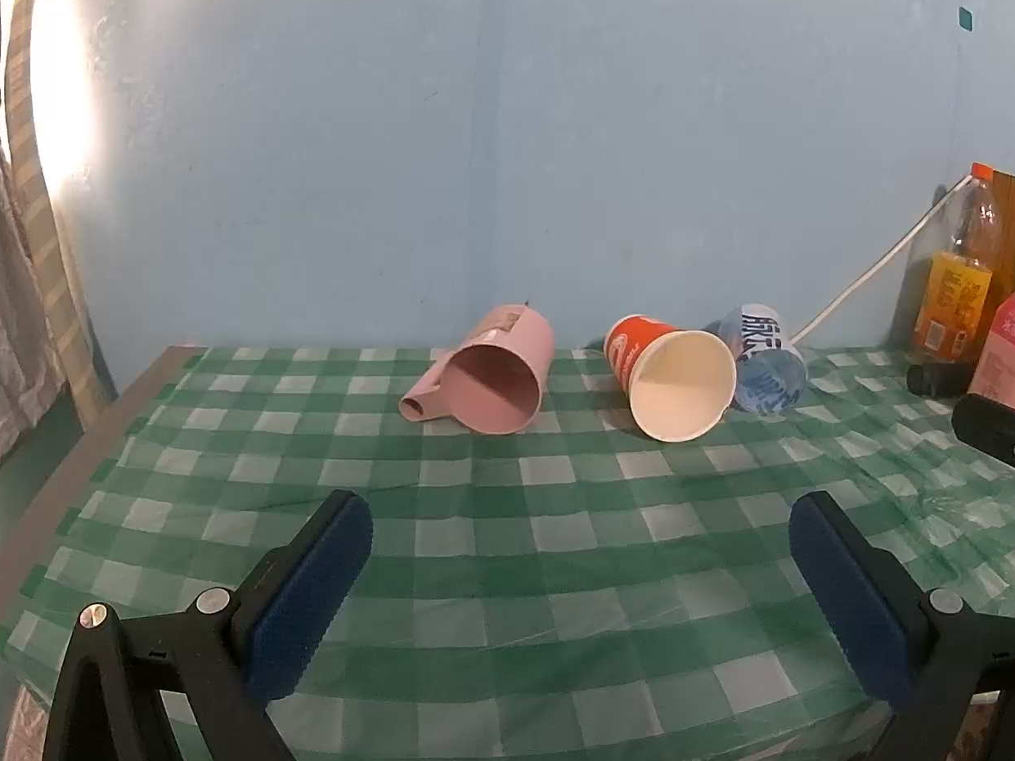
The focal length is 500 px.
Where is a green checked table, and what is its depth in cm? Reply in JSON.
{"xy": [581, 571], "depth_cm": 25.9}
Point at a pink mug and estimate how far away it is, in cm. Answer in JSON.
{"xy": [491, 383], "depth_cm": 40.0}
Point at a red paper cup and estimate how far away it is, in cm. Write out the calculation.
Location: (671, 374)
Edges: (650, 438), (678, 330)
Span in pixels = sqrt((678 - 650)**2 + (438 - 330)**2) = 112 px
Actual span ~ 8.4 cm
Distance = focal length * actual span / span in pixels = 500 * 8.4 / 112 = 37.5 cm
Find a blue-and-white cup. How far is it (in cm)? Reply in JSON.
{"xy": [764, 358], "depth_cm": 40.3}
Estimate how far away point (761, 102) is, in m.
0.439
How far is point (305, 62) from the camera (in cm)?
35.4
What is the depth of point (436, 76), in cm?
38.5
